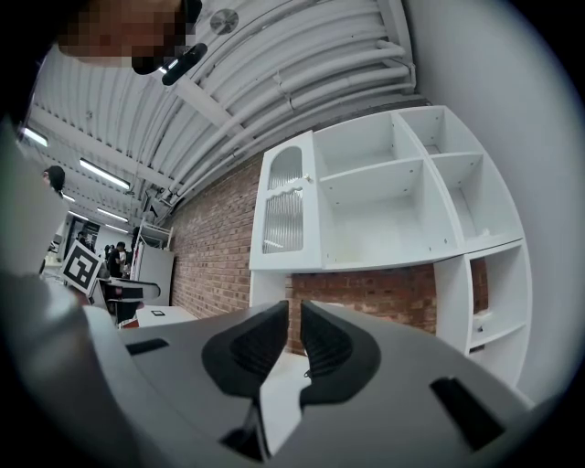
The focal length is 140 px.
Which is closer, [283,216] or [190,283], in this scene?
[283,216]

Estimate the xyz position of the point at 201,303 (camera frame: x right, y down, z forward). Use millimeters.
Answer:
(-979, 743, 1195)

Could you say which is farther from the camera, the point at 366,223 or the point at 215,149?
the point at 215,149

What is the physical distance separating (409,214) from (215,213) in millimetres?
1789

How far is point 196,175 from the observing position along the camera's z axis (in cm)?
165.0

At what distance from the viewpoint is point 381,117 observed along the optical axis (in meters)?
0.47

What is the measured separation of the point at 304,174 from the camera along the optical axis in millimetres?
533

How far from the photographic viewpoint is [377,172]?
17.09 inches

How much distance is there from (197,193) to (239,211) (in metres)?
1.57

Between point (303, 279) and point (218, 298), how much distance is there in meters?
0.88

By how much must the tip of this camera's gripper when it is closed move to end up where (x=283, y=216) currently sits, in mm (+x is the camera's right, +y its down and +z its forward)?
(-36, -119, 423)

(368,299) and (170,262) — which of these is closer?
(368,299)

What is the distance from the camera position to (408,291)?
491mm

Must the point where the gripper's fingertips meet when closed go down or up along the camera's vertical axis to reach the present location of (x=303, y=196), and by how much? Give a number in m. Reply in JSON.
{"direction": "up", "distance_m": 0.188}

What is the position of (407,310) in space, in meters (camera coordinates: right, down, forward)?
(0.501, 0.345, 0.467)

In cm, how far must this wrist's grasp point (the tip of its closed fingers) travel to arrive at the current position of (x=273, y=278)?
57.1

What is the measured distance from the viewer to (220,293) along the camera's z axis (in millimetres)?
1078

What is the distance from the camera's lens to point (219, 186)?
169.2 centimetres

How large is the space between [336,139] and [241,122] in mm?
1468

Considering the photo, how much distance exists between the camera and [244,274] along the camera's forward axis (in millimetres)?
994

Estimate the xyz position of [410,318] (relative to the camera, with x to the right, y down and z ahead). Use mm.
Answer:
(515, 380, 447)

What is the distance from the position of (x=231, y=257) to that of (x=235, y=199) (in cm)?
61.1

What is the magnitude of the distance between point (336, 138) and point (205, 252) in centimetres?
161.7

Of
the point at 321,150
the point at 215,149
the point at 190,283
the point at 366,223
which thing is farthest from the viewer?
the point at 215,149

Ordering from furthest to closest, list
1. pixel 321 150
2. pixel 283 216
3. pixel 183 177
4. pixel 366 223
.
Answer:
pixel 183 177, pixel 321 150, pixel 366 223, pixel 283 216

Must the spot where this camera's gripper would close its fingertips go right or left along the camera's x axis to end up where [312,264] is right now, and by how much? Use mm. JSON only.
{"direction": "right", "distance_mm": 59}

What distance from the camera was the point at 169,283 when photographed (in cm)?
166.2
